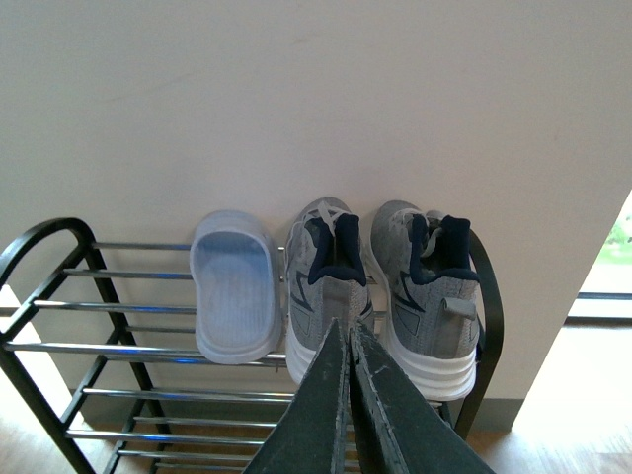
Say which is more distant from the camera: the surface at column 37, row 49 or the surface at column 78, row 270. Answer: The surface at column 78, row 270
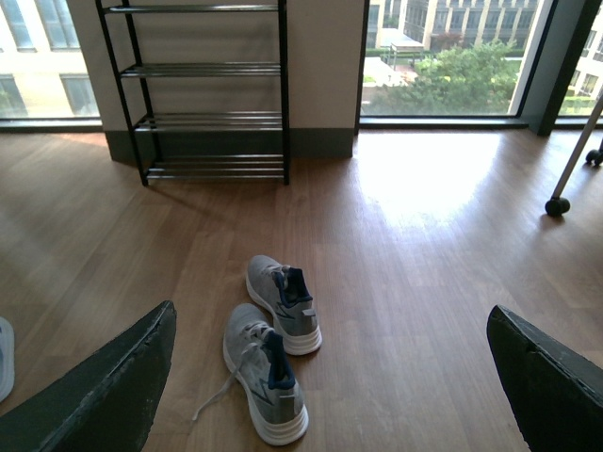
Say which is more distant from the camera: the surface at column 83, row 176 or the surface at column 188, row 313. Answer: The surface at column 83, row 176
